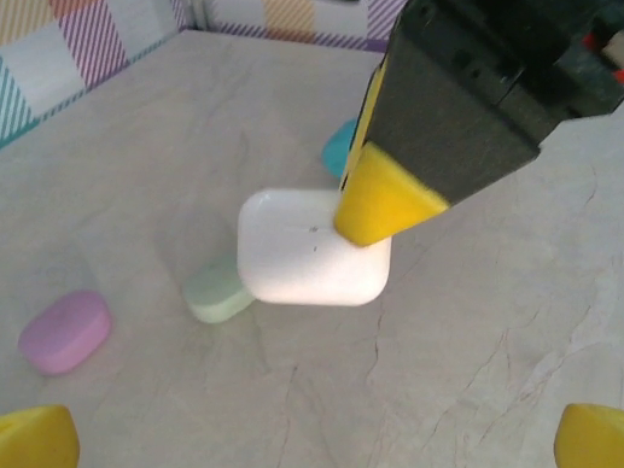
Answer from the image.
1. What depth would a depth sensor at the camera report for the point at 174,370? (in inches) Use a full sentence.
The range from the camera to the point at 174,370 is 12.0 inches.
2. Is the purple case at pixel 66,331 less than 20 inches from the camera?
yes
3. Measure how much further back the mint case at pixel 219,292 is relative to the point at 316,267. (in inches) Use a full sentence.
The distance from the camera to the mint case at pixel 219,292 exceeds that to the point at 316,267 by 5.6 inches.
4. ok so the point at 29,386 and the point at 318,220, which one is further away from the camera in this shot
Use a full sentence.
Measured from the camera, the farther of the point at 29,386 and the point at 318,220 is the point at 29,386.
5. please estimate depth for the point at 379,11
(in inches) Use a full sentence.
The distance between the lens and the point at 379,11 is 27.3 inches.
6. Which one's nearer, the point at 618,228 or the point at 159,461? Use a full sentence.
In the comparison between the point at 618,228 and the point at 159,461, the closer to the camera is the point at 159,461.
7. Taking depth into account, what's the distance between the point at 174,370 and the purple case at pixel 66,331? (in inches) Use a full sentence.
Taking depth into account, the point at 174,370 and the purple case at pixel 66,331 are 2.9 inches apart.
